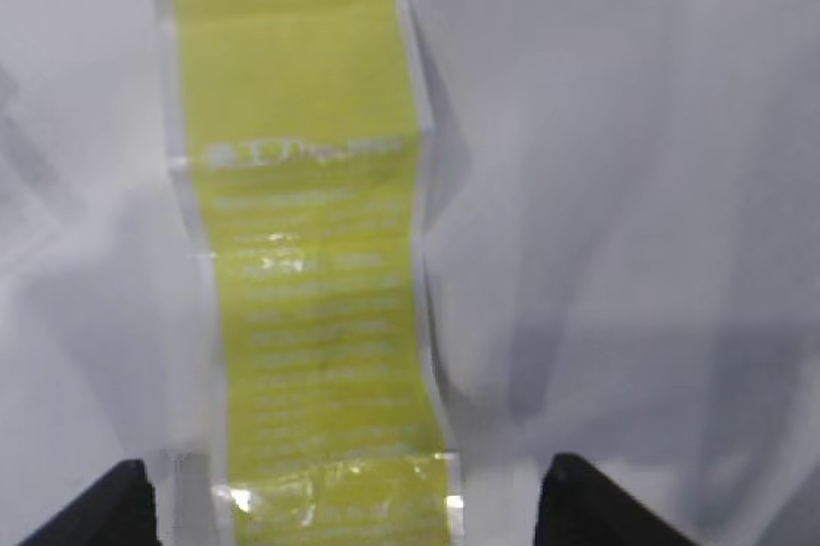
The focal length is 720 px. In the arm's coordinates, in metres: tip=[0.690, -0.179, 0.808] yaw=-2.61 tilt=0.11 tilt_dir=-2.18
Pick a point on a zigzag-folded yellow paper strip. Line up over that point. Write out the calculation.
Zigzag-folded yellow paper strip: at (319, 341)
Going straight down, the gripper lands at: (344, 478)
Gap right in the picture ≈ -0.004 m
Gap up in the picture ≈ 0.021 m
Picture right, in the arm's axes = (cos(yaw), sin(yaw)) = (cos(-2.61), sin(-2.61)) = (-0.862, -0.507)
Picture up, in the arm's axes = (-sin(yaw), cos(yaw)) = (0.507, -0.862)
Move = gap right × picture right + gap up × picture up = -0.004 × (-0.862, -0.507) + 0.021 × (0.507, -0.862) = (0.014, -0.016) m
New position = tip + move = (0.690, -0.179) + (0.014, -0.016) = (0.704, -0.195) m
Distance to move = √(0.014² + (-0.016)²) = 0.021 m
Lined up already (within 0.02 m)? 0.021 ≥ 0.02, so no
